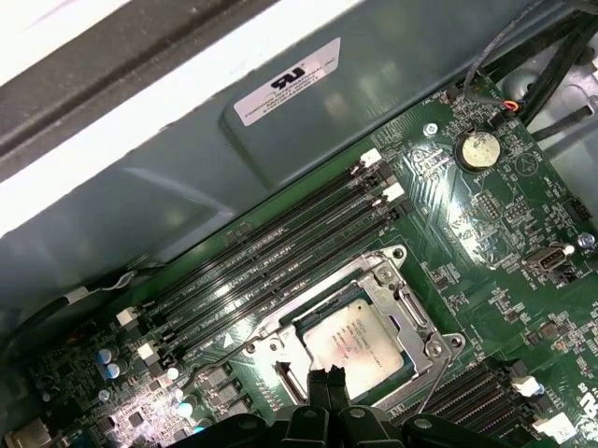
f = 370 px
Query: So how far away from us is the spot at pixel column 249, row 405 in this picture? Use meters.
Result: 0.197
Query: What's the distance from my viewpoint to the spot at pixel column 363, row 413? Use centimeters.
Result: 11.4
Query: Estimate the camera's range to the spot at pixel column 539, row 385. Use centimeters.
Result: 18.8
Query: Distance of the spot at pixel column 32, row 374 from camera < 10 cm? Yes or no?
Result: No
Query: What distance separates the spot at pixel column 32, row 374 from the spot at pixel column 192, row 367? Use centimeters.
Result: 9.0
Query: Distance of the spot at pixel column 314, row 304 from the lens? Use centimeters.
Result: 19.7
